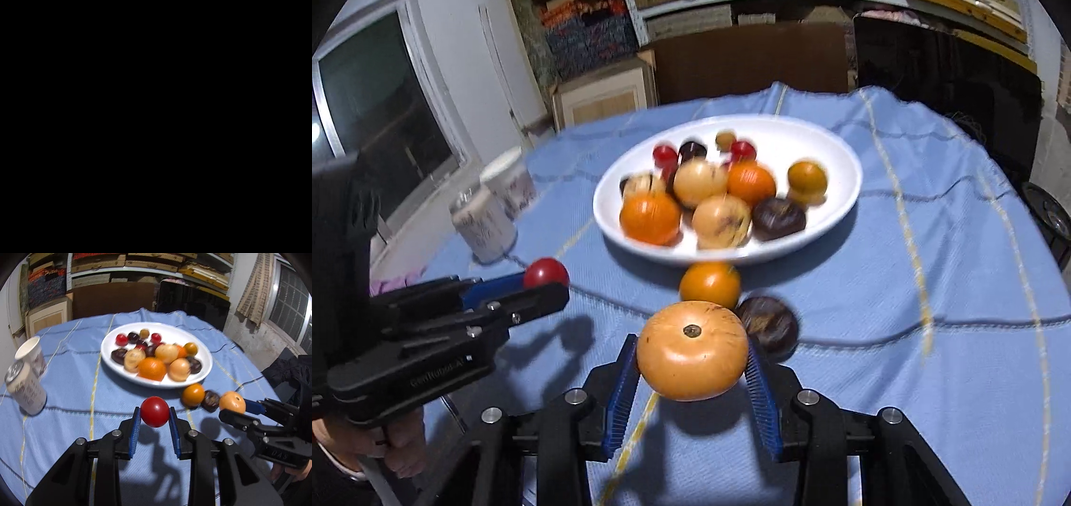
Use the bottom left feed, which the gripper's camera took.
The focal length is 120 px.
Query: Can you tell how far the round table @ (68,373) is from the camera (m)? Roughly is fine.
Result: 0.21 meters.
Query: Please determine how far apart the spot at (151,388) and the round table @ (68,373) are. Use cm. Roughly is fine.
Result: 18 centimeters.
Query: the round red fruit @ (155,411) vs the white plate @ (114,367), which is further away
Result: The white plate.
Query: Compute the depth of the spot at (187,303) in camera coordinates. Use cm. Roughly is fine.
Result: 104 centimeters.
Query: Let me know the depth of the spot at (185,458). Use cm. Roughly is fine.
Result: 7 centimeters.
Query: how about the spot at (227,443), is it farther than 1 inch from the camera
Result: Yes.
